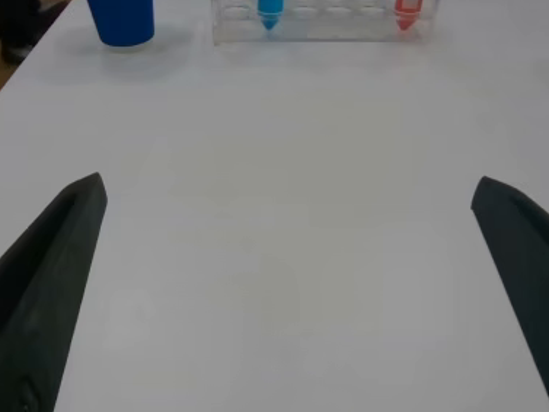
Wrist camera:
Question: I'd like to know the distance between the surface at 369,114 and the surface at 273,72. Measure in centimeters.
Answer: 11.3 cm.

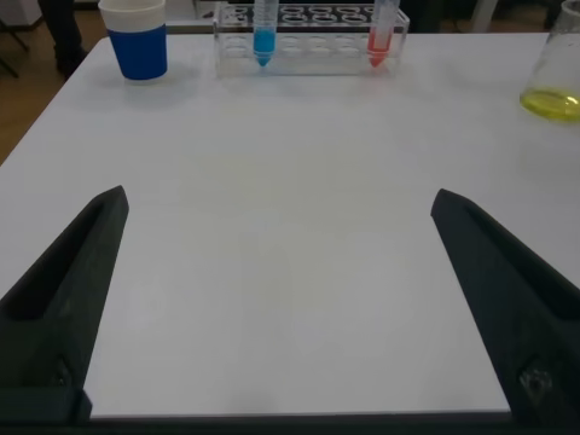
Question: I'd like to know the distance between the surface at 575,204 and the surface at 74,93. Measure in centimeters.
Answer: 53.8 cm.

